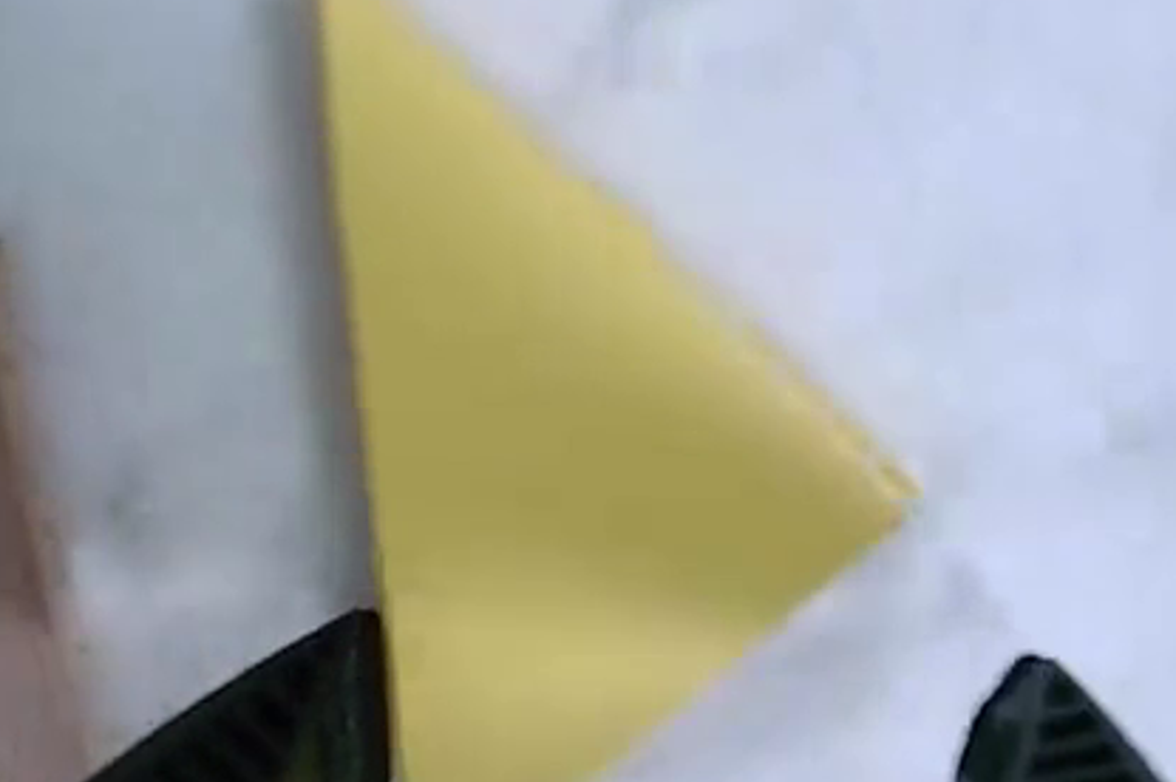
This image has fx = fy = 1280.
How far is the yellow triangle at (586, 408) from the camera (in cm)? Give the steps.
Real size ~ 4.1 cm
Opposite edges: (363, 433), (806, 384)
Size in pixels = sqrt((806 - 363)**2 + (433 - 384)**2) = 446 px
Depth = focal length * real size / size in pixels = 1280 * 4.1 / 446 = 11.8 cm
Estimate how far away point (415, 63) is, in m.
0.104
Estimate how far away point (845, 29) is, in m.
0.104
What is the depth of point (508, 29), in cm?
10.5
